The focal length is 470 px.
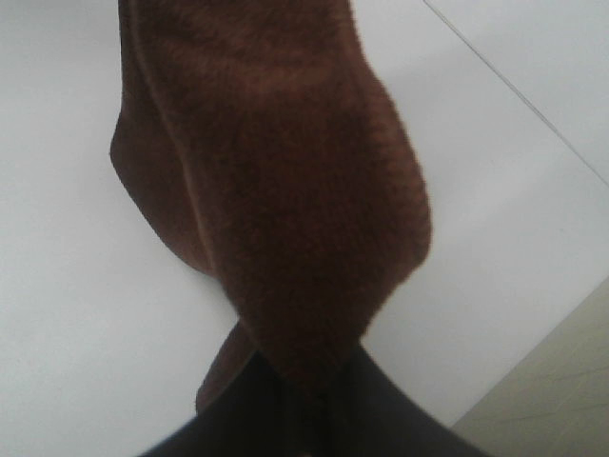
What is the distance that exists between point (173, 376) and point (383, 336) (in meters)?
0.134

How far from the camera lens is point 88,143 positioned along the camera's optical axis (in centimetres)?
29.6

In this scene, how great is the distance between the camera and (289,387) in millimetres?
79

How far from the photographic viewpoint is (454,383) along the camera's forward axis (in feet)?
1.050

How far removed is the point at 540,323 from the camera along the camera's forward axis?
0.365m

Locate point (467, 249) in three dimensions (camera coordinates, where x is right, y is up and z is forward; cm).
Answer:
(12.6, -2.9, 36.8)

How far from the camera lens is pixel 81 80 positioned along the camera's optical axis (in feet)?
1.009

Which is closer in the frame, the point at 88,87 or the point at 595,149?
the point at 88,87

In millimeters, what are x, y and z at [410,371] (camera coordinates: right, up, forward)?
(69, -103, 310)

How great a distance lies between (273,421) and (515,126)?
0.425 m

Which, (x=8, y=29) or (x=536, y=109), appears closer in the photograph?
(x=8, y=29)

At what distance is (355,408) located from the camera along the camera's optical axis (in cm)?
7.2

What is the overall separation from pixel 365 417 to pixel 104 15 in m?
0.339

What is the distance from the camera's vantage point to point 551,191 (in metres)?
0.415

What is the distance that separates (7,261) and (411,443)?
0.268 metres

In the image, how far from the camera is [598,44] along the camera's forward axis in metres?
0.516
